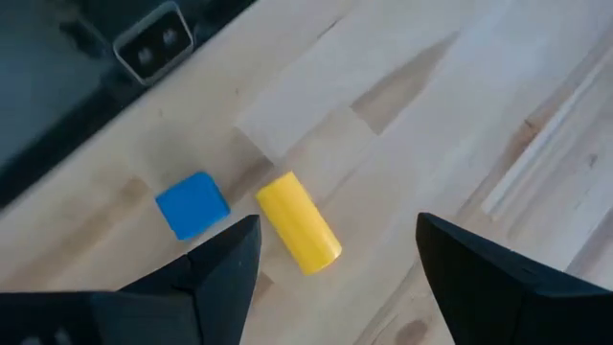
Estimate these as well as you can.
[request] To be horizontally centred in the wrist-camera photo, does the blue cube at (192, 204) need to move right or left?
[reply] right
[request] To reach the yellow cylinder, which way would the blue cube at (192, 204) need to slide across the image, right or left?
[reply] right
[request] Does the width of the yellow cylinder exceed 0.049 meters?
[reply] nope
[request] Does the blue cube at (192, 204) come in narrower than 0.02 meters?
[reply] nope
